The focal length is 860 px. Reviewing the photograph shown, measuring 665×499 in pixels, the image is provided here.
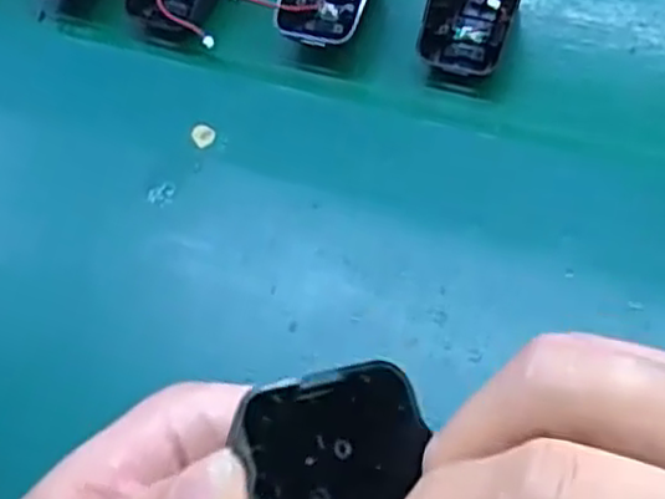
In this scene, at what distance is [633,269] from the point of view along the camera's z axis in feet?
1.145

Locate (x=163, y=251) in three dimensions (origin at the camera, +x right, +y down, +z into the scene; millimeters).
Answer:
(-76, 1, 398)

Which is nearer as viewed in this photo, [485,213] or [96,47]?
[485,213]

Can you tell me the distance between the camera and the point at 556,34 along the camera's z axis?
426 millimetres

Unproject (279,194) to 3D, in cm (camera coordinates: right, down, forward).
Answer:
(-2.4, -2.5, 39.6)

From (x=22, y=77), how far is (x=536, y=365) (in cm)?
39.6

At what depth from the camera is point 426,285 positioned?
0.364m

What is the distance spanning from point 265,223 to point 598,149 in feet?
0.514

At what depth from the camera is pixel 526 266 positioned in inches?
14.13

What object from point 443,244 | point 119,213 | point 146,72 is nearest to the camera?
point 443,244

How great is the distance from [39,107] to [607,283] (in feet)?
0.975

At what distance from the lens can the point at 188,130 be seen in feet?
1.400

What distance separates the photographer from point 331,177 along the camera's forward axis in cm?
39.6

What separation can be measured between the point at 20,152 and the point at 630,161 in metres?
0.293

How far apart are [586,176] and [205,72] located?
0.663ft

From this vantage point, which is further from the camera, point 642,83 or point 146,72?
point 146,72

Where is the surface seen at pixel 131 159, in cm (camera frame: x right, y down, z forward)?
(-9.6, -4.3, 42.3)

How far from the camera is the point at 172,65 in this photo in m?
0.459

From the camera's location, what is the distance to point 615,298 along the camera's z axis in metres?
0.345

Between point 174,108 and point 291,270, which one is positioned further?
point 174,108

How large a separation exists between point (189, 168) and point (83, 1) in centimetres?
14.5

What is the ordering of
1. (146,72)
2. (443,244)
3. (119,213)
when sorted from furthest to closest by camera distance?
1. (146,72)
2. (119,213)
3. (443,244)

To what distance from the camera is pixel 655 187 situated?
14.35 inches
